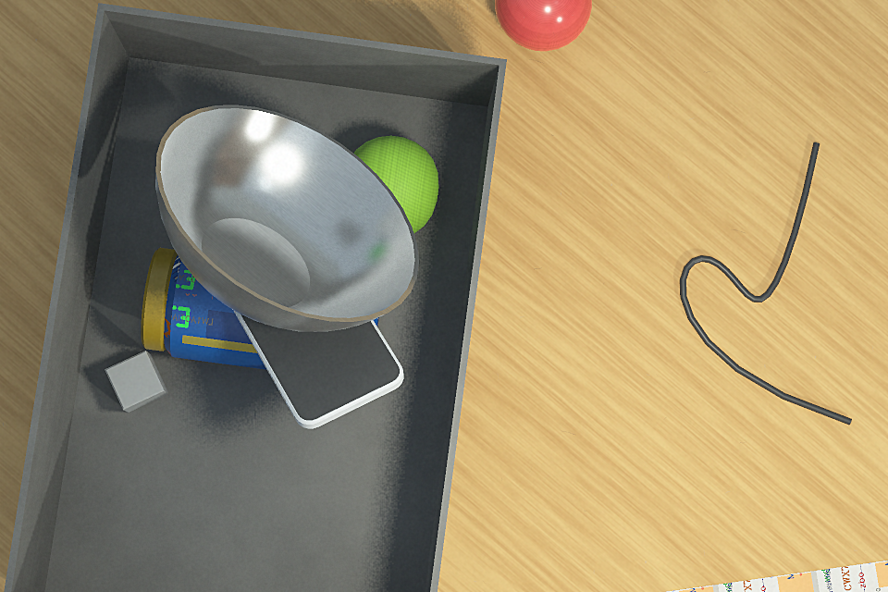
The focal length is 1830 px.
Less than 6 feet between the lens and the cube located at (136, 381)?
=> Yes.
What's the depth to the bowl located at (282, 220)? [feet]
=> 3.9 feet.
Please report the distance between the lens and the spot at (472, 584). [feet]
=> 4.0 feet.
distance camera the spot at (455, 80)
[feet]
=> 4.0 feet.
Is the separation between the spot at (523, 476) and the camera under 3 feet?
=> No.
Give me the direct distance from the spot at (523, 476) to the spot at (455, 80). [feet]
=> 0.9 feet.
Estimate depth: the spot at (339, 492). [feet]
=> 4.0 feet.
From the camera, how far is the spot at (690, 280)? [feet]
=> 4.1 feet.
